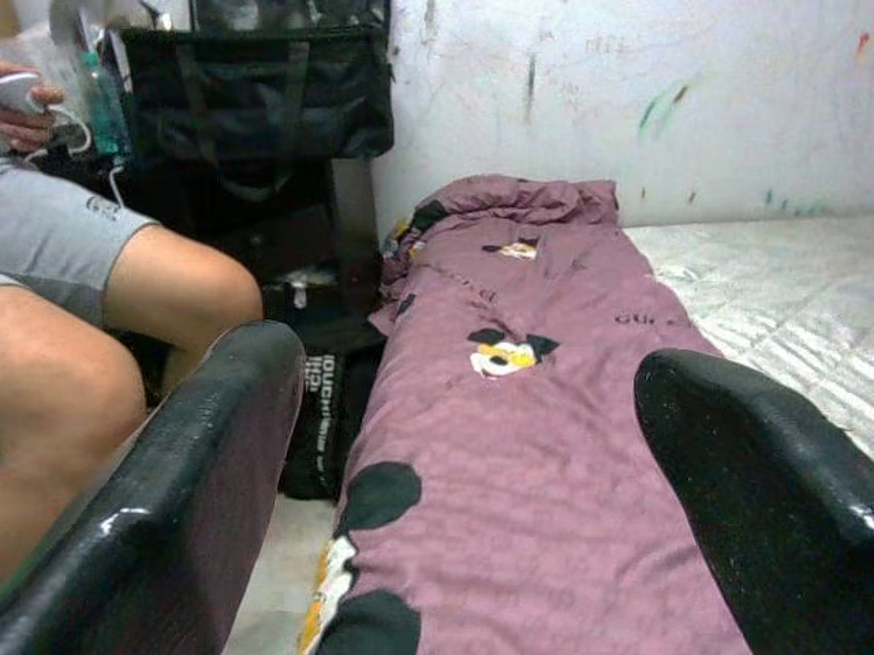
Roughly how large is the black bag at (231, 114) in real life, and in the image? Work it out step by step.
Real size ~ 46.3 cm
Opposite edges: (129, 116), (391, 111)
Size in the image = sqrt((391 - 129)**2 + (116 - 111)**2) = 262 px
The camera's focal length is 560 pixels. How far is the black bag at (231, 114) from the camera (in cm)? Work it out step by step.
Distance = focal length * real size / size in the image = 560 * 46.3 / 262 = 99.0 cm
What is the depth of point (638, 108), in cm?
133.5
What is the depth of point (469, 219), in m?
1.336
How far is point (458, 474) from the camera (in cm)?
51.5
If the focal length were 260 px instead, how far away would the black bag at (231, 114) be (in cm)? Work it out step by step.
Distance = focal length * real size / size in the image = 260 * 46.3 / 262 = 45.9 cm
